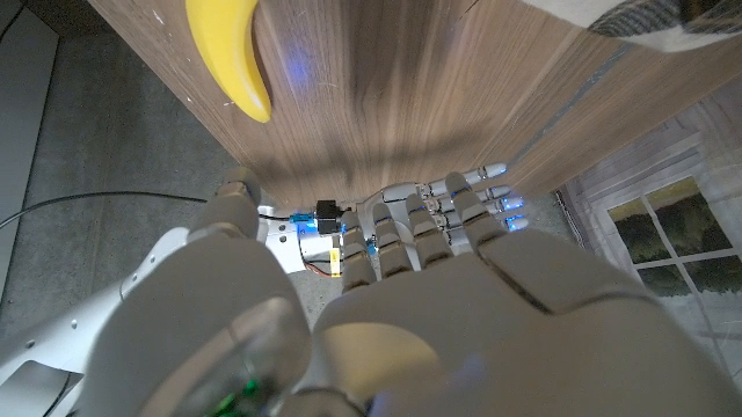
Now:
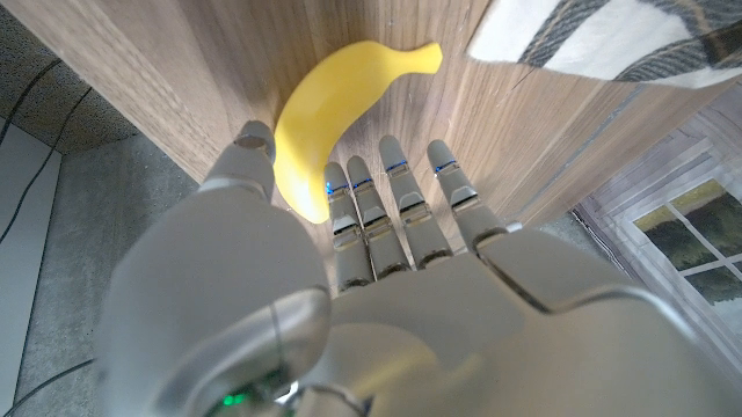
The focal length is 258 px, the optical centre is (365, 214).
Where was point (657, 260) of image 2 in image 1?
[618, 250]
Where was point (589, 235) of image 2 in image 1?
[566, 219]
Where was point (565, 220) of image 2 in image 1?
[548, 201]
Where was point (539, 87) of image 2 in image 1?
[500, 16]
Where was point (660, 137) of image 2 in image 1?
[654, 123]
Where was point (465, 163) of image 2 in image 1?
[424, 96]
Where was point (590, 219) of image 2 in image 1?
[570, 202]
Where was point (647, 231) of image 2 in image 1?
[617, 221]
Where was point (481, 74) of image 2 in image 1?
out of view
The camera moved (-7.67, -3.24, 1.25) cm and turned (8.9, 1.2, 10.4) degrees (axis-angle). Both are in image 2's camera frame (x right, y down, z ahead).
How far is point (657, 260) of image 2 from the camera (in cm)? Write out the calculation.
In image 1: (618, 250)
Lens distortion: small
With the camera's turn undone = (618, 250) rotated by (-8.9, -1.2, -10.4) degrees = (618, 244)
Shift in x = 618 - 657 = -39 px
Pixels from centre = 618 - 365 = 253 px
Depth = (focal length * move right - pixels from centre * move ahead) / shift = (258 * (-7.67) - 253 * 1.25) / (-39) = (-1978.86 - 316.25) / (-39) = -2295.11 / (-39) = 58.8 cm
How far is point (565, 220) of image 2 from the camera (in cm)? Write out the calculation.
In image 1: (548, 201)
Lens distortion: small
With the camera's turn undone = (548, 201) rotated by (-8.9, -1.2, -10.4) degrees = (537, 209)
Shift in x = 537 - 565 = -28 px
Pixels from centre = 537 - 365 = 172 px
Depth = (focal length * move right - pixels from centre * move ahead) / shift = (258 * (-7.67) - 172 * 1.25) / (-28) = (-1978.86 - 215) / (-28) = -2193.86 / (-28) = 78.4 cm
